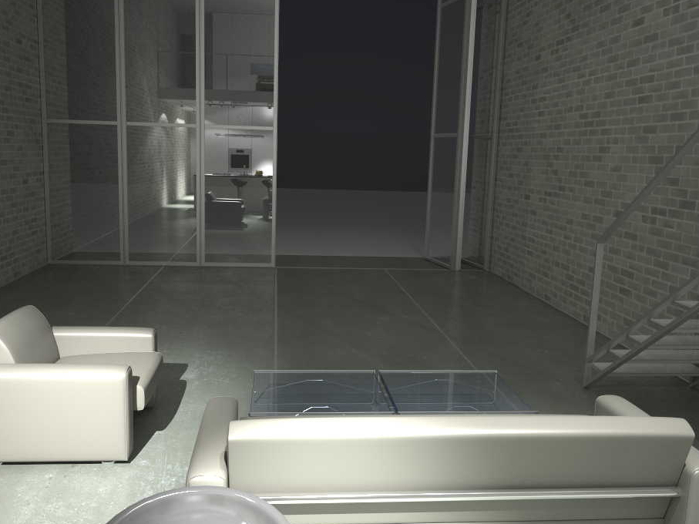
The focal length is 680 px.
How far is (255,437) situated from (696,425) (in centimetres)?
337

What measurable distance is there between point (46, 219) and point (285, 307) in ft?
14.1

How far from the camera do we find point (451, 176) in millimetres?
10330

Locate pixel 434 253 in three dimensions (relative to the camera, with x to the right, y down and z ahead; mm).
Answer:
(1359, -129, 10985)

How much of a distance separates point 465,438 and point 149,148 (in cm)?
809

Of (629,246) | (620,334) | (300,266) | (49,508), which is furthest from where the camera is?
(300,266)

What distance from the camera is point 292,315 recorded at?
23.5 ft

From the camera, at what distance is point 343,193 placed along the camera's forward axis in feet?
95.7

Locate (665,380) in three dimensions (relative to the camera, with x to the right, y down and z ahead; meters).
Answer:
(2.51, 0.94, 5.46)

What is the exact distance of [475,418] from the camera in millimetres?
2625

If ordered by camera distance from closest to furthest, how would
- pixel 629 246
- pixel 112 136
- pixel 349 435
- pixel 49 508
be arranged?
pixel 349 435, pixel 49 508, pixel 629 246, pixel 112 136

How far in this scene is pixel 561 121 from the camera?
7.91 meters

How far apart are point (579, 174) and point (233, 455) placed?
5944 millimetres

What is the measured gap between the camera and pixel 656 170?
5934 millimetres

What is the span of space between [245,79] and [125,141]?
6.21 feet

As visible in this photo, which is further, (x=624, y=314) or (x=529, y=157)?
(x=529, y=157)

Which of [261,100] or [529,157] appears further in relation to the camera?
[261,100]

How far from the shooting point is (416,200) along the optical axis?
1014 inches

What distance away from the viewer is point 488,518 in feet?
9.06

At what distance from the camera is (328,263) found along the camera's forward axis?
1064 centimetres

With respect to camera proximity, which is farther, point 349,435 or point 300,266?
point 300,266

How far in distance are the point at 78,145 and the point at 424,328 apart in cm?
574

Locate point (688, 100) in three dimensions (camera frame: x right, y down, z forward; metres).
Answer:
(2.70, -1.28, 5.49)
